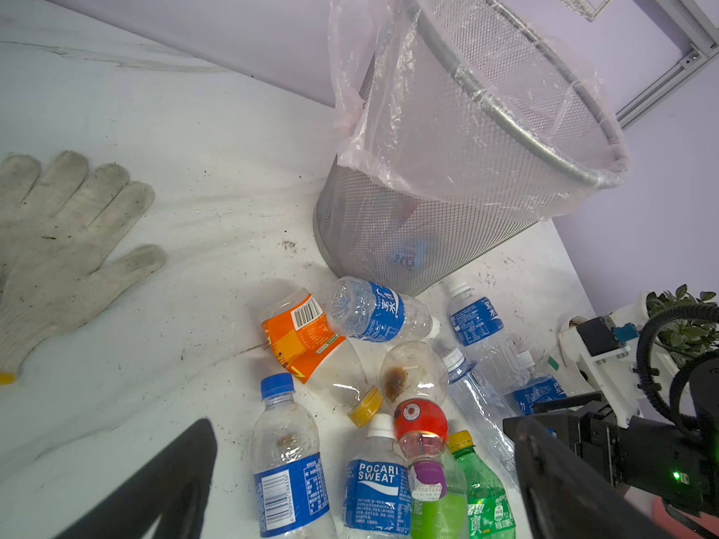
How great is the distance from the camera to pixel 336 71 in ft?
0.912

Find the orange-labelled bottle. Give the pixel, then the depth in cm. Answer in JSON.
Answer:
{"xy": [303, 338], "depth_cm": 33.4}

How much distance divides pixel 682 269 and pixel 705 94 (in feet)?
1.100

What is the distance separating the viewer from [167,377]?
29.0 centimetres

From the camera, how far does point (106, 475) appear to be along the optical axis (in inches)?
9.69

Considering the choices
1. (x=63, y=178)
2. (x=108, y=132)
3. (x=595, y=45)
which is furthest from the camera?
(x=595, y=45)

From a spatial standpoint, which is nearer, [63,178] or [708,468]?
[708,468]

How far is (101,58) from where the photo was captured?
0.411m

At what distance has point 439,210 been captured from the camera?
0.268 m

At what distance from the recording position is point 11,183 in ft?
0.987

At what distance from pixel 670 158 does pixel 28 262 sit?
1.053m

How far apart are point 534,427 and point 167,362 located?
0.315 metres

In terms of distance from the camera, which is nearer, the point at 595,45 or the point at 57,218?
the point at 57,218

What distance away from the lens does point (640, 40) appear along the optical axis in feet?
1.846

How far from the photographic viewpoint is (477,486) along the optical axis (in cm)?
32.6

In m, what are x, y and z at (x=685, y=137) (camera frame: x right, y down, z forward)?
(0.688, -0.260, 0.610)

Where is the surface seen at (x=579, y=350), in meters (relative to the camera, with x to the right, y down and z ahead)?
(0.226, 0.078, 0.305)

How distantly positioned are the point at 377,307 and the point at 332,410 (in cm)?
11.9

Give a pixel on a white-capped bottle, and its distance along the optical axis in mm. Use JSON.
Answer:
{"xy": [377, 485], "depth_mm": 269}
